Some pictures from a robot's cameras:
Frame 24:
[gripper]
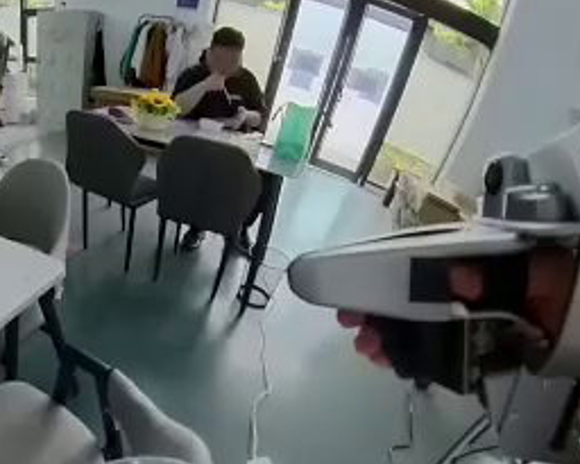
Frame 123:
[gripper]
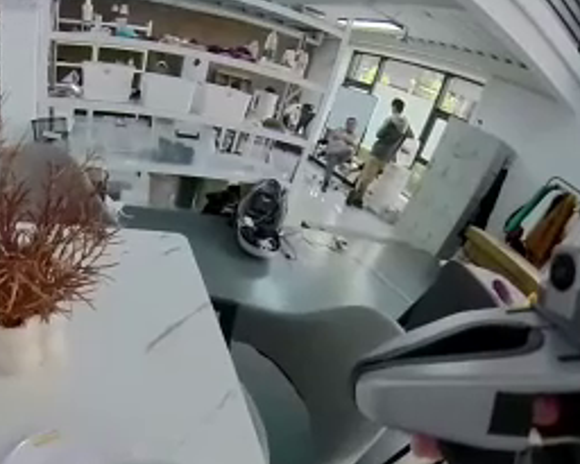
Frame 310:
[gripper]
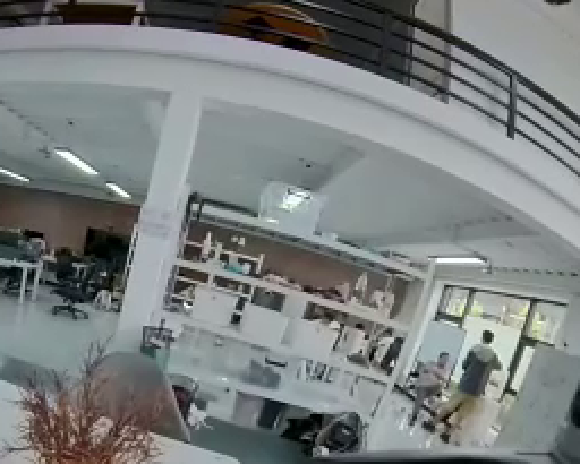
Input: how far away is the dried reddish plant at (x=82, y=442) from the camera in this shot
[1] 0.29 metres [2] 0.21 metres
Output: 1
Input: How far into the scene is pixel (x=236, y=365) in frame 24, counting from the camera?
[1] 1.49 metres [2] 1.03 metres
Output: 1
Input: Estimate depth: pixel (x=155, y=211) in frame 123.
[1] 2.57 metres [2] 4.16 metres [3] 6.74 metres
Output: 1
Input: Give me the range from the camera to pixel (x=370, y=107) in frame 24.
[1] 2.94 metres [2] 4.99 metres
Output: 2
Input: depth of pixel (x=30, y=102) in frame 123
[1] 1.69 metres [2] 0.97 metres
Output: 1
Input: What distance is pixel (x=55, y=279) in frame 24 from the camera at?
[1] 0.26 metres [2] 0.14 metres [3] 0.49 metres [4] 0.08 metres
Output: 3
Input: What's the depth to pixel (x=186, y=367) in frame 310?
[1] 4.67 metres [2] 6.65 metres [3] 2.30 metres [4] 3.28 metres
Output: 3
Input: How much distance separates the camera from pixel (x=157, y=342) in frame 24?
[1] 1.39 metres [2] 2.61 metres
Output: 1
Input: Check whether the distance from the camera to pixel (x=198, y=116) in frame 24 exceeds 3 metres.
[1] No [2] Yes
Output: 1
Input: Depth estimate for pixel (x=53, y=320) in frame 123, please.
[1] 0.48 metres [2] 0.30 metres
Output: 2
